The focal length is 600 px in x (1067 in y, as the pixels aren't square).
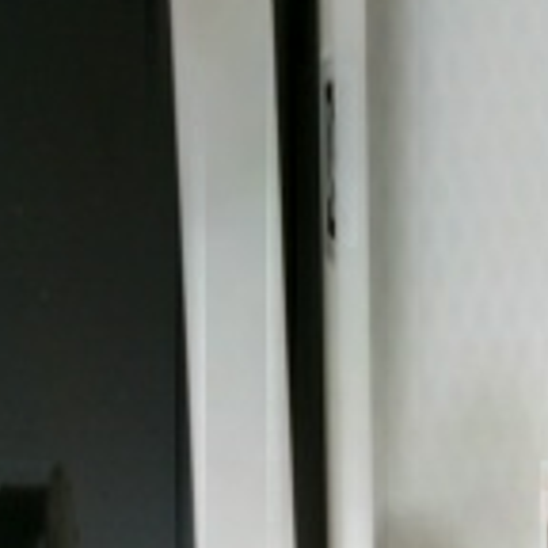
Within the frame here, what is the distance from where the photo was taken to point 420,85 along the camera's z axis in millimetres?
149

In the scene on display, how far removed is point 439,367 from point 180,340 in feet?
0.215

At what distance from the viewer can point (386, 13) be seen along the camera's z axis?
0.484ft

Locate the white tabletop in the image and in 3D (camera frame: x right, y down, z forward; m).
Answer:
(527, 173), at (0.063, -0.014, 0.151)

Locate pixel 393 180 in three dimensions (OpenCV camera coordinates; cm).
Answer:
(3.0, -1.3, 15.0)

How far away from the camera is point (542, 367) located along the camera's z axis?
154mm

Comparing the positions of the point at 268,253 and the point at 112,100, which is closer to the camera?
the point at 268,253

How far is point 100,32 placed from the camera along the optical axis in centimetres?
14.7

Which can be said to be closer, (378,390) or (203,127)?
(203,127)

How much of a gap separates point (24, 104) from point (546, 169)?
13.0 centimetres

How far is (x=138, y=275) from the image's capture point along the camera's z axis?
150 millimetres

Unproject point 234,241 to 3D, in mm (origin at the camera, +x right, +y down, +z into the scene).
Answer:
(-8, -4, 126)

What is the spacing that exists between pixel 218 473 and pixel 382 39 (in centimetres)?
7.1

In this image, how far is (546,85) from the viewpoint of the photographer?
0.490 ft

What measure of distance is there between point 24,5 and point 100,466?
6.7cm

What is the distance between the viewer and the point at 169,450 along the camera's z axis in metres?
0.153

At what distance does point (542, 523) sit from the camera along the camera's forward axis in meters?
0.157
